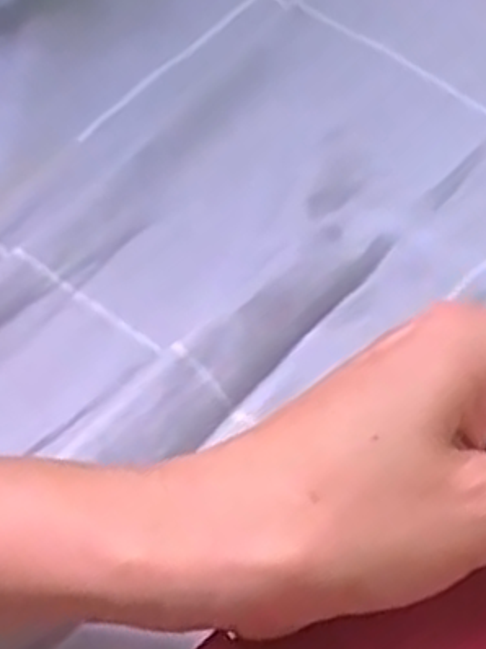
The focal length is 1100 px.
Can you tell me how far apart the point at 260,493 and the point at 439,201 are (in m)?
0.207

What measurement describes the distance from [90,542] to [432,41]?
0.992 feet

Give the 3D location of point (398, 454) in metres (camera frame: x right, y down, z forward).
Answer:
(0.031, 0.026, 0.216)

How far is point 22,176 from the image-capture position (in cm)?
39.8

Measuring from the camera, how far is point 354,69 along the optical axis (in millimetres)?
435

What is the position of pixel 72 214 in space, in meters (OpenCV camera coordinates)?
(-0.059, -0.038, 0.387)

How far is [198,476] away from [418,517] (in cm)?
4.5

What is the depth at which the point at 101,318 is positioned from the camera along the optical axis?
36.3 centimetres

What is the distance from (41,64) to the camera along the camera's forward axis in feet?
1.414

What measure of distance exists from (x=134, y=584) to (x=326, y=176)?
0.703ft

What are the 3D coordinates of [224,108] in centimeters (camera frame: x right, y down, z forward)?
(-0.7, -8.0, 41.5)

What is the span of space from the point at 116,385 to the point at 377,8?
8.42 inches

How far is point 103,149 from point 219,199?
0.050 m

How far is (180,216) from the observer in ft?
1.272

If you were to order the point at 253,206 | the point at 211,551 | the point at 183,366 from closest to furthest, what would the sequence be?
the point at 211,551, the point at 183,366, the point at 253,206

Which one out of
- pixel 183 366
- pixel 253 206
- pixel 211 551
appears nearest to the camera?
pixel 211 551

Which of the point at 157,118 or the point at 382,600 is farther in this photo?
the point at 157,118

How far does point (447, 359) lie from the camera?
9.12 inches

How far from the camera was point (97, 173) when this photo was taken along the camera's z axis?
0.399m

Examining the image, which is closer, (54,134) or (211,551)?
(211,551)

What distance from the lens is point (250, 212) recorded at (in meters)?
0.383

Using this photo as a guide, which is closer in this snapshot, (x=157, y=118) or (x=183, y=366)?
(x=183, y=366)

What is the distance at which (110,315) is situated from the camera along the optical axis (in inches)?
14.39
